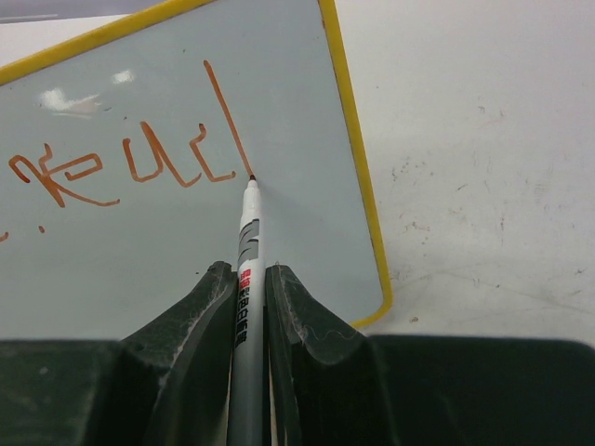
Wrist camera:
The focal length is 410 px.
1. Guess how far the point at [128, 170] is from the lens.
Around 7.1 inches.
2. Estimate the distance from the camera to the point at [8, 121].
Around 6.3 inches.
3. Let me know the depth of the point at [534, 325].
Around 10.6 inches.
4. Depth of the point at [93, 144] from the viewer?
Around 6.8 inches.
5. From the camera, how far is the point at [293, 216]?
Around 8.2 inches.
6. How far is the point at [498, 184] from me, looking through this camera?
Around 12.6 inches.
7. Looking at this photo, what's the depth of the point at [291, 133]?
Around 7.2 inches.
